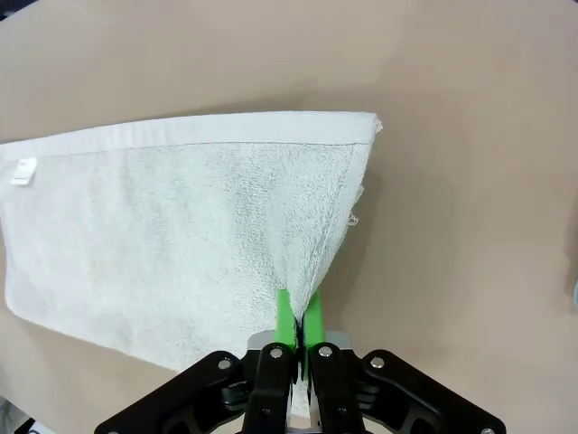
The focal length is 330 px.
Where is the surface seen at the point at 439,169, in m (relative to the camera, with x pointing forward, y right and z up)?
(0.181, 0.089, 0.033)

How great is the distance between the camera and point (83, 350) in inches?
10.88

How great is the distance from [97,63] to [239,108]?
12.5cm

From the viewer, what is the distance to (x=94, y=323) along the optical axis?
9.00 inches

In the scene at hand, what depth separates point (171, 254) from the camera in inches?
7.71

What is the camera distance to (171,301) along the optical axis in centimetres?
20.5

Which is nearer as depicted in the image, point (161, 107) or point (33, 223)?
point (161, 107)

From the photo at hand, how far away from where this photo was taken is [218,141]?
0.556ft

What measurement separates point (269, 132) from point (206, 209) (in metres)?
0.057

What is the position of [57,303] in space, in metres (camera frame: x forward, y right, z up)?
(0.233, -0.208, -0.070)

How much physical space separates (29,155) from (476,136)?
352 mm

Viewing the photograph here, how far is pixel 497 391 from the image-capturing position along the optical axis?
215mm

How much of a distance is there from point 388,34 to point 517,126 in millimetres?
99

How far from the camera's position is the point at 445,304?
7.98 inches

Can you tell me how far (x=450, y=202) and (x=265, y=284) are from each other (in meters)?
0.121

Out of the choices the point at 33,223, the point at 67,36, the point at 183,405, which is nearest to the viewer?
the point at 183,405

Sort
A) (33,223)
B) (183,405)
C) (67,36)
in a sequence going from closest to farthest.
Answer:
(183,405)
(67,36)
(33,223)

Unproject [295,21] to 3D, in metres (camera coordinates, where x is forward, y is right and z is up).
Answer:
(0.171, 0.003, 0.122)

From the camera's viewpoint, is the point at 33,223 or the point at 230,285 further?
the point at 33,223

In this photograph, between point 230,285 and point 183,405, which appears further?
point 230,285

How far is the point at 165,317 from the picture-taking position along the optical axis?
0.687ft

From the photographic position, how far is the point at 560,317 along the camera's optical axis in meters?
0.190

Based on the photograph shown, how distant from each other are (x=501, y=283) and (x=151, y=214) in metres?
0.238
